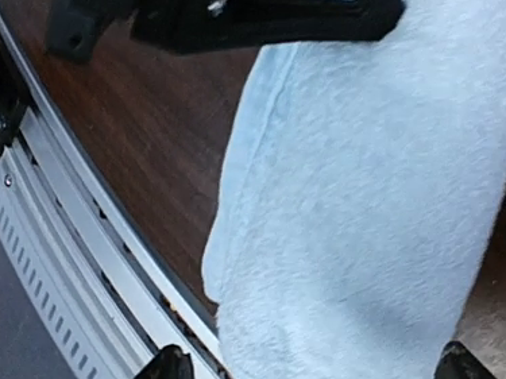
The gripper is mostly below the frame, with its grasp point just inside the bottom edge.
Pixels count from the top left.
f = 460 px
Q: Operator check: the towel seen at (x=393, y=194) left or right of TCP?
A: right
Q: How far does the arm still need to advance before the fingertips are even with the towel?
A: Looks like 5.5 cm.
